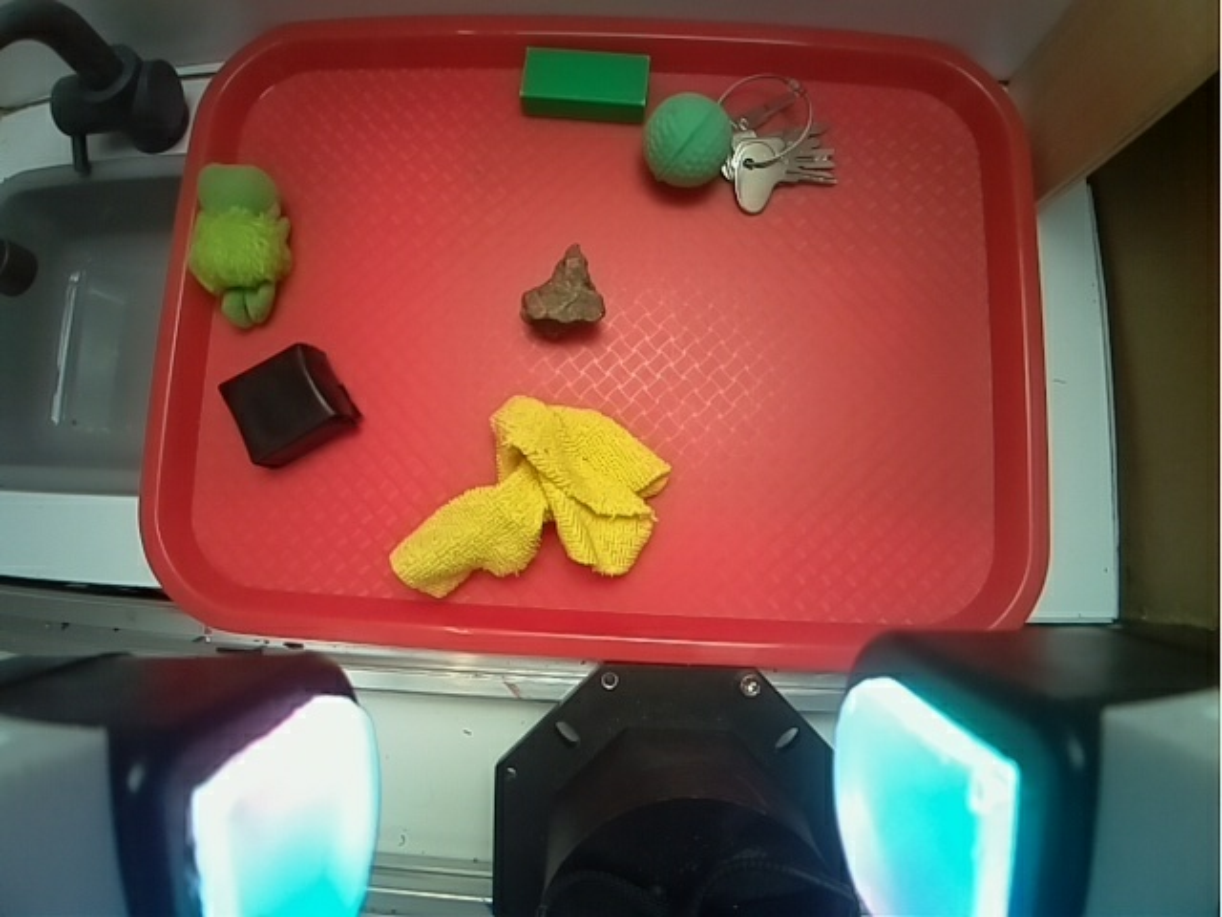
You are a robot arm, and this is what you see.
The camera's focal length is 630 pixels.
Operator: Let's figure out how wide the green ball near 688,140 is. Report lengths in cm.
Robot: 3.9cm
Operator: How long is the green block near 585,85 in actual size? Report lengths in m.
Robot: 0.061m
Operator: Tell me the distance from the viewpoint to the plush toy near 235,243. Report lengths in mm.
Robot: 279mm
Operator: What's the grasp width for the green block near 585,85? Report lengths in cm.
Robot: 3.3cm
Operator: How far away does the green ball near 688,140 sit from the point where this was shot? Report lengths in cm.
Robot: 28.0cm
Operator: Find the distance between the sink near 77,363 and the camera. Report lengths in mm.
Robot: 307mm
